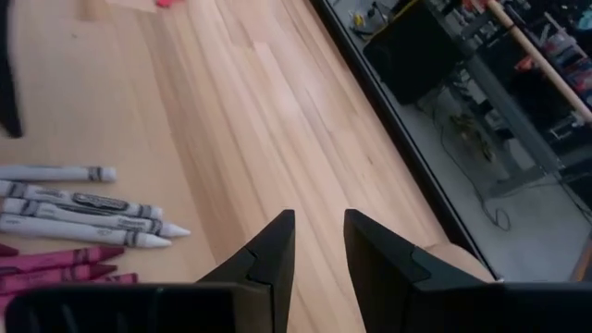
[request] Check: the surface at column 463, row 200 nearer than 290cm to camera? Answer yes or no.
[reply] yes
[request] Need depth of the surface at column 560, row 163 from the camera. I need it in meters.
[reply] approximately 1.927m
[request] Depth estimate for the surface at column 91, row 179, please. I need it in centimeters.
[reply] approximately 17.6cm
